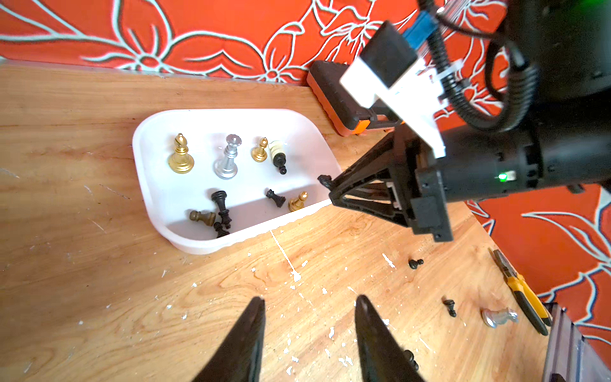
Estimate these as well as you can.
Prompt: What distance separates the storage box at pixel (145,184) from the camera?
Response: 199 mm or so.

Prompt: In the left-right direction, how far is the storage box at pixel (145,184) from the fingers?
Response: About 152 mm to the left.

